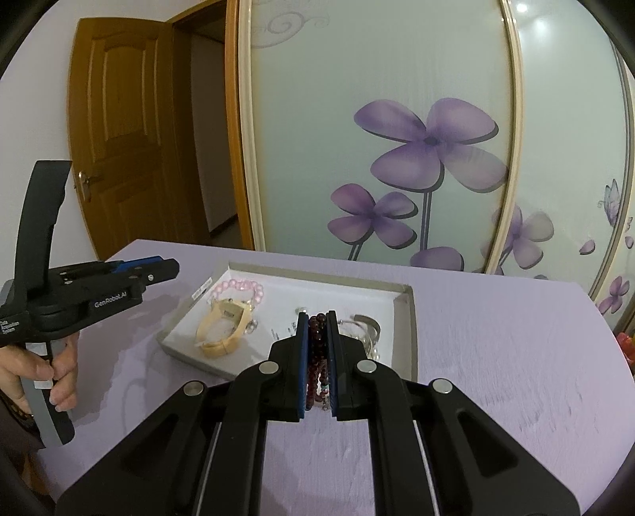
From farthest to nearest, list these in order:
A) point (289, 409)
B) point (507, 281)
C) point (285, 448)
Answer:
1. point (507, 281)
2. point (285, 448)
3. point (289, 409)

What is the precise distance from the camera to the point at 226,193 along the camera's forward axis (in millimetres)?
2345

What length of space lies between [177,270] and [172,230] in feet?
5.34

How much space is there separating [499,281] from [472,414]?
42.8cm

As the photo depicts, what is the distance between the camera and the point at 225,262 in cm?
39.3

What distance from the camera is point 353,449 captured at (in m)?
0.16

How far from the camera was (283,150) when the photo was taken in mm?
685

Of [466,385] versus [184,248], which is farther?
[184,248]

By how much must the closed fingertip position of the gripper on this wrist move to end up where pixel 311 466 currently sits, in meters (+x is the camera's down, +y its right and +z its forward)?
(0.141, -0.006, 0.022)

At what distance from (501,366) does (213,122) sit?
247.5 centimetres

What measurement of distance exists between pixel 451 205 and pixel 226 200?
2.20 metres

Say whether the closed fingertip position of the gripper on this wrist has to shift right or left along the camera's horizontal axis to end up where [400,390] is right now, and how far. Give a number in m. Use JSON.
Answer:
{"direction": "right", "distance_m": 0.024}

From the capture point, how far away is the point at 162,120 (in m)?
1.21

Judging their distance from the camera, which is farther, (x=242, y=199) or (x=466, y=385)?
(x=242, y=199)

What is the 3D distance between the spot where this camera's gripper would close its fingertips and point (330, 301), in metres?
0.21

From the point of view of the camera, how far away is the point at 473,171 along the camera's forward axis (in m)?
0.57

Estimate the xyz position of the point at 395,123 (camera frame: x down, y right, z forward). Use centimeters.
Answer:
(-36.5, 21.3, 57.1)

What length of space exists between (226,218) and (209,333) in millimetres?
2318

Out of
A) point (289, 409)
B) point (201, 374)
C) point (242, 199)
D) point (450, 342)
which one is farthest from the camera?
point (242, 199)

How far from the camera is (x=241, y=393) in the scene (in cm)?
6.3

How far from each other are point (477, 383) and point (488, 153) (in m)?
0.63

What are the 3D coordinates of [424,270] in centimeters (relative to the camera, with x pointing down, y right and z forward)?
(2.3, 18.9, 40.4)

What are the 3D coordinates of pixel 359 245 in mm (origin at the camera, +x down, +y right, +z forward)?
(-39, 136, 789)

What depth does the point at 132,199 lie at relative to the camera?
113.4 centimetres

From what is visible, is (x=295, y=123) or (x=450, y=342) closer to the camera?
(x=450, y=342)

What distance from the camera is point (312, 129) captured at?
25.00 inches

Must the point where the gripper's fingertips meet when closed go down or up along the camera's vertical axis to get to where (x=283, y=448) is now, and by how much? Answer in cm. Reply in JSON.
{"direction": "down", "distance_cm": 13.3}
